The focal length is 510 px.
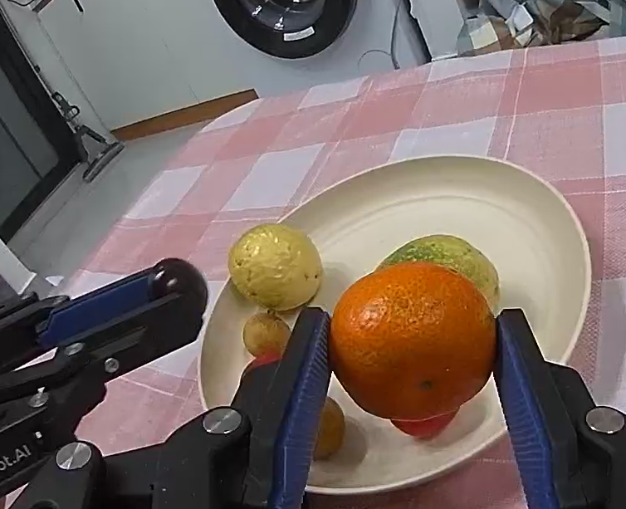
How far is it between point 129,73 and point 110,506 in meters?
2.22

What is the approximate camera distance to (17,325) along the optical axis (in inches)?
7.30

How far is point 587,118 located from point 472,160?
95 millimetres

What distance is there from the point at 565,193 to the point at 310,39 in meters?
1.22

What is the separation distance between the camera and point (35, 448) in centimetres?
11.7

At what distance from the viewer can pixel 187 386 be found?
0.29m

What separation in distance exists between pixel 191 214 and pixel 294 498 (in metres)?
0.39

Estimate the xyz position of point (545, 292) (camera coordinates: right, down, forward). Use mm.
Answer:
(102, 19, 208)

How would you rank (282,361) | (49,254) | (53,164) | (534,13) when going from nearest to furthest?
(282,361) < (534,13) < (49,254) < (53,164)

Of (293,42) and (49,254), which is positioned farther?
(49,254)

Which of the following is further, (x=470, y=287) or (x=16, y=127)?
(x=16, y=127)

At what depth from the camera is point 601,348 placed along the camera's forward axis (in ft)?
0.59

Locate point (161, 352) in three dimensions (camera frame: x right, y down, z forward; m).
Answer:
(-0.055, 0.035, 0.174)

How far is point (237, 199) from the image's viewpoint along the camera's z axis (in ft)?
1.38

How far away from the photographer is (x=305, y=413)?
0.309ft

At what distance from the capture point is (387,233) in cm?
29.0

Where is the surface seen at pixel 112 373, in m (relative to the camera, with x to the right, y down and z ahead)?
(-0.068, 0.040, 0.159)

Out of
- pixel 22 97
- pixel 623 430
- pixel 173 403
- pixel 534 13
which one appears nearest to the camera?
pixel 623 430

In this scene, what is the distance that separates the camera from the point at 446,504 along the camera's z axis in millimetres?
172

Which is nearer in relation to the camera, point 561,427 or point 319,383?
point 561,427

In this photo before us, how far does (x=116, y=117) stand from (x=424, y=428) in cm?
243.9

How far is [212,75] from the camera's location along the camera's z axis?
5.866 feet

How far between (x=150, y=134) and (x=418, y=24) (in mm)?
1461
